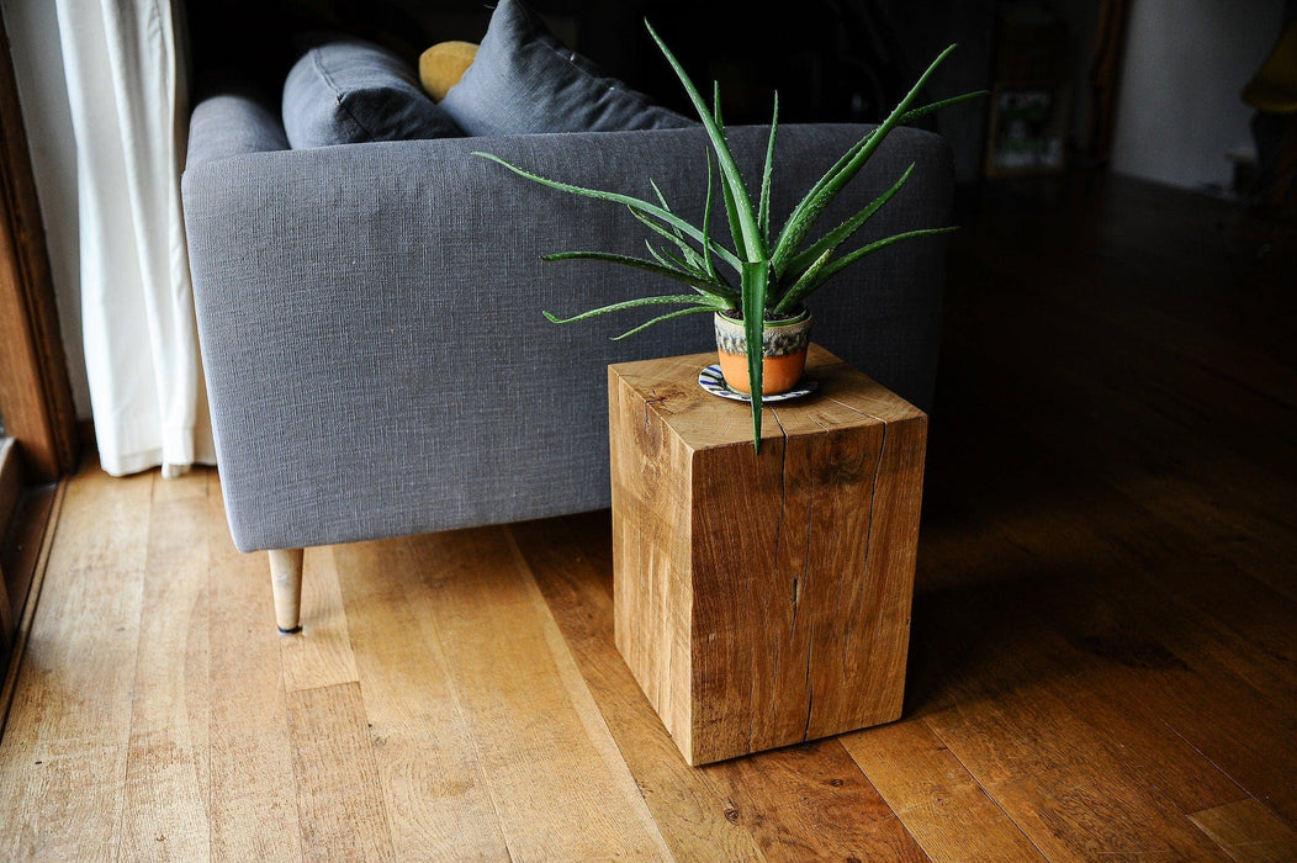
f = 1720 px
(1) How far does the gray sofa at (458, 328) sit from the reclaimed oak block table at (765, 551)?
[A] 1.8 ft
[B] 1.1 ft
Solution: A
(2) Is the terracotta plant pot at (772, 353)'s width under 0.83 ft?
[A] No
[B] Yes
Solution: B
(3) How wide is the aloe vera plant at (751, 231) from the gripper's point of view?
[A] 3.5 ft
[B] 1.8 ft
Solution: B
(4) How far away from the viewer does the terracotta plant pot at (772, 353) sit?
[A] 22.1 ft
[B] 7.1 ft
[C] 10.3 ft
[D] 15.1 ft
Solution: B
